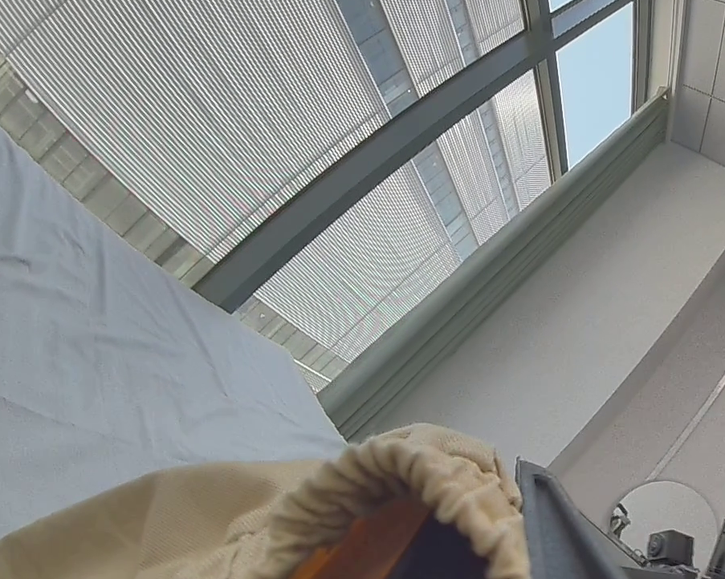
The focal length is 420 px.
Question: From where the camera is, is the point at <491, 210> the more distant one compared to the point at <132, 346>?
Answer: Yep

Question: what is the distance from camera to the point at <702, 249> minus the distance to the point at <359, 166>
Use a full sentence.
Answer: The distance from the camera to the point at <702, 249> exceeds that to the point at <359, 166> by 33 cm.

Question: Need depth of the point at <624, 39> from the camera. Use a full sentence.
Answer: The range from the camera to the point at <624, 39> is 173 cm.

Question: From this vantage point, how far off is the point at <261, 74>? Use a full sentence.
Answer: In this image, the depth of the point at <261, 74> is roughly 116 cm.

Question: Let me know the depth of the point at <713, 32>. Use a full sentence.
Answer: Along the camera's viewing axis, the point at <713, 32> is 136 cm out.

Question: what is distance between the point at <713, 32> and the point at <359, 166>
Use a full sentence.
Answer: The distance separating the point at <713, 32> and the point at <359, 166> is roughly 195 cm.

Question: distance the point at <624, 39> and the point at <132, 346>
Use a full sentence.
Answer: The real-world distance between the point at <624, 39> and the point at <132, 346> is approximately 254 cm.

